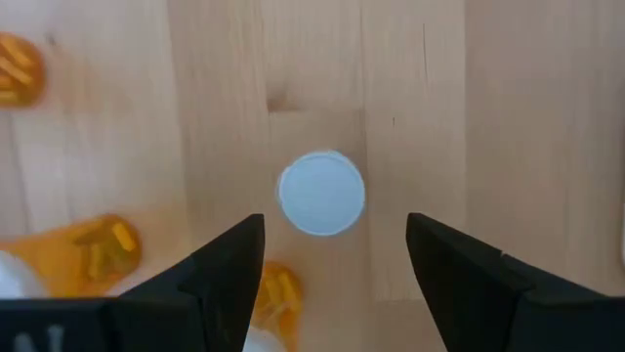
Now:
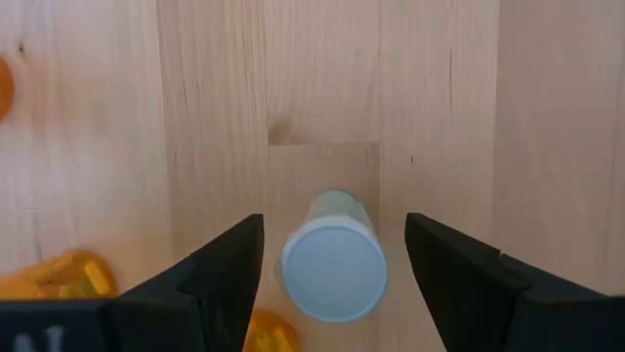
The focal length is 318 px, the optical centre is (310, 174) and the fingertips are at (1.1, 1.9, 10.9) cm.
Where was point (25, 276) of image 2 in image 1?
[63, 235]
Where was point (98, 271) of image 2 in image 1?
[124, 231]
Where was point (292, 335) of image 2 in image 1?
[296, 282]
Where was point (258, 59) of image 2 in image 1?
[256, 36]
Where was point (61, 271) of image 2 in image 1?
[91, 232]
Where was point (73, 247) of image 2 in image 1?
[102, 212]
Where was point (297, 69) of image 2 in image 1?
[291, 42]
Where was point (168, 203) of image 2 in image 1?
[183, 173]
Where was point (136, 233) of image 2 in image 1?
[156, 199]
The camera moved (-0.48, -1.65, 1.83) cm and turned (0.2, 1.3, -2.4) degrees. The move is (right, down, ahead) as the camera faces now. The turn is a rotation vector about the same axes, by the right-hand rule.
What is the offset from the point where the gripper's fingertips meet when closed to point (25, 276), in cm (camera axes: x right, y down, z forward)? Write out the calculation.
In image 1: (63, 235)
Lens distortion: small
Without the rotation = (63, 235) rotated by (-0.2, -1.3, 2.4) degrees = (49, 227)
Parallax in y = 227 - 276 = -49 px
Pixels from centre = 227 - 174 = 53 px
Depth = (focal length * move down - pixels from centre * move ahead) / parallax = (318 * (-1.65) - 53 * 1.83) / (-49) = (-524.7 - 96.99) / (-49) = -621.69 / (-49) = 12.7 cm
Right of the camera = (x - centre x) * depth / focal length = (25 - 310) * 12.7 / 318 = -11.4 cm
Down from the camera = (y - centre y) * depth / focal length = (276 - 174) * 12.7 / 318 = 4.1 cm
From the fingertips = (right, down, depth) - fingertips = (-11.4, 4.1, 12.7) - (1.1, 1.9, 10.9) = (-12.5, 2.2, 1.8) cm
If I closed now, would that point be between the fingertips? no
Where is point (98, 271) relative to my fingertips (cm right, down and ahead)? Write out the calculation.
In image 1: (124, 231)
Lens distortion: small
Without the rotation = (124, 231) rotated by (-0.2, -1.3, 2.4) degrees = (112, 225)
Parallax in y = 225 - 271 = -46 px
Pixels from centre = 225 - 174 = 51 px
Depth = (focal length * move down - pixels from centre * move ahead) / parallax = (318 * (-1.65) - 51 * 1.83) / (-46) = (-524.7 - 93.33) / (-46) = -618.03 / (-46) = 13.4 cm
Right of the camera ≈ -9.1 cm
Down from the camera ≈ 4.2 cm
From the fingertips = (right, down, depth) - fingertips = (-9.1, 4.2, 13.4) - (1.1, 1.9, 10.9) = (-10.2, 2.3, 2.5) cm
If I closed now, would that point be between the fingertips? no
